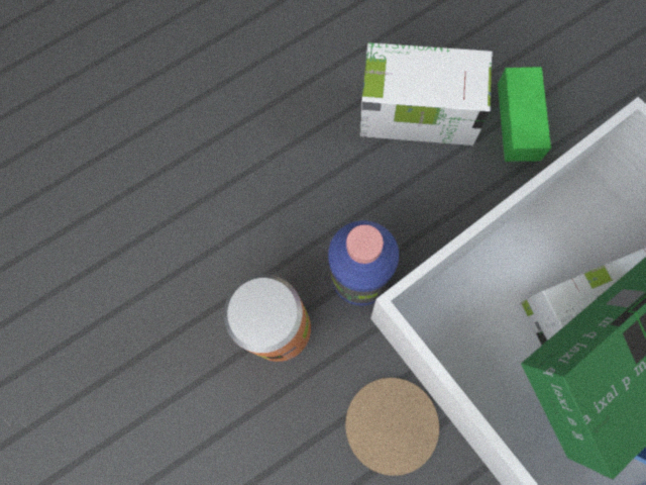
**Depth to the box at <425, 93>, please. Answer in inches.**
22.3 in, roughly.

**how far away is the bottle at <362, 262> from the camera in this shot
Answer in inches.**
18.8 in or so.

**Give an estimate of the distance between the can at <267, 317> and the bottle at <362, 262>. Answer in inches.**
It's about 3.6 in.

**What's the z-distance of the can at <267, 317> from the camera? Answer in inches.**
Somewhere near 18.6 in.

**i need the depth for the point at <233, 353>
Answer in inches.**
Estimated at 23.1 in.

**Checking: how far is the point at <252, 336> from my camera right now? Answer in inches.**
That's 18.5 in.

